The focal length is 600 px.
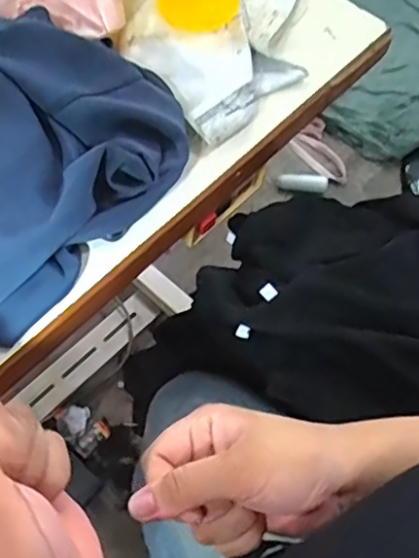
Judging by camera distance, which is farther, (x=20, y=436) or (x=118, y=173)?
(x=118, y=173)

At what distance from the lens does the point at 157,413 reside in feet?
2.027

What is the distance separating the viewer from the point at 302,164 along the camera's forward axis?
1.485 m

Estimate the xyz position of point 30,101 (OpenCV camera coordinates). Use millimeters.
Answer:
(-143, -142, 476)

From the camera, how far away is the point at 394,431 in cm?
36.5

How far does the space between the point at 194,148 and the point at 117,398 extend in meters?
0.754

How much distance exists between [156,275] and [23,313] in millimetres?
740

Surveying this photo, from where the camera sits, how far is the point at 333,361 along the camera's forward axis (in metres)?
0.562

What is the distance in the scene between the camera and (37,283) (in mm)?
475

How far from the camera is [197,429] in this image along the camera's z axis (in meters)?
0.359

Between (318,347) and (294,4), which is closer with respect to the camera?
(318,347)

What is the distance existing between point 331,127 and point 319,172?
144 mm

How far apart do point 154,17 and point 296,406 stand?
1.379 ft

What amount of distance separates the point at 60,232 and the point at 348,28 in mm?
375

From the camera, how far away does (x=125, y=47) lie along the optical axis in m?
0.574

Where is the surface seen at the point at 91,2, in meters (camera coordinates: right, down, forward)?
(-0.103, -0.243, 0.524)

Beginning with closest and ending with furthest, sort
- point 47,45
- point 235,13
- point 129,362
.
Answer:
point 47,45 < point 235,13 < point 129,362

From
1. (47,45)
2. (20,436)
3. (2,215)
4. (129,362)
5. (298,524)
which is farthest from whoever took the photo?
(129,362)

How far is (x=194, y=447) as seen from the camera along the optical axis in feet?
1.160

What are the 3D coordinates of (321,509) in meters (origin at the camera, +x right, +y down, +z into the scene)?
(0.064, 0.133, 0.354)

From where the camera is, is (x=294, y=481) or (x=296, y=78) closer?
(x=294, y=481)

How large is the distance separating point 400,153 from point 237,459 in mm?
1270

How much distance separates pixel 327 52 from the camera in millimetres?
606
